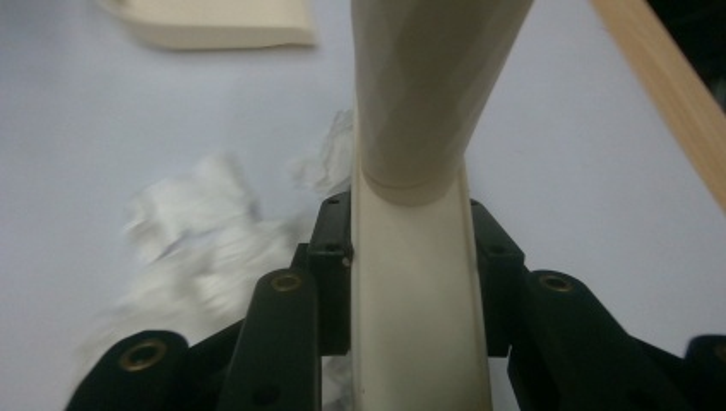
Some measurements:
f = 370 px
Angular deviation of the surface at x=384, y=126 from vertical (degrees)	6
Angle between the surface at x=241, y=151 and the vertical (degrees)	90
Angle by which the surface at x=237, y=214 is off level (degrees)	0
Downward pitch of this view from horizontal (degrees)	64
